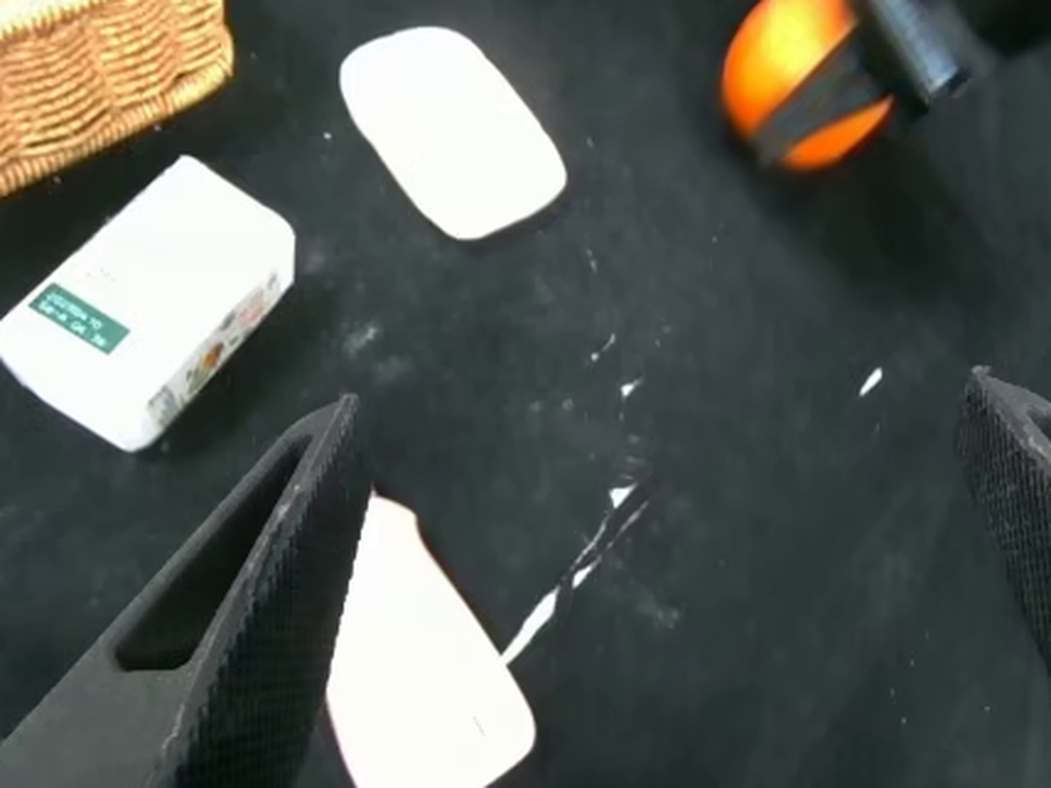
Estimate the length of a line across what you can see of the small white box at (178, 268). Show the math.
True size ≈ 8.3 cm
Opposite edges: (55, 406), (245, 194)
Size in pixels = sqrt((245 - 55)^2 + (406 - 194)^2) = 285 px
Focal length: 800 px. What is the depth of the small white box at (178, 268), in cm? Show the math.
Distance from the camera = focal length * true size / size in pixels = 800 * 8.3 / 285 = 23.3 cm
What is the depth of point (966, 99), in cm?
48.2
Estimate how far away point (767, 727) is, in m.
0.30
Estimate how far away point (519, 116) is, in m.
0.33
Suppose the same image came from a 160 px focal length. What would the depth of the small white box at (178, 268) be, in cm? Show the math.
Distance from the camera = focal length * true size / size in pixels = 160 * 8.3 / 285 = 4.7 cm
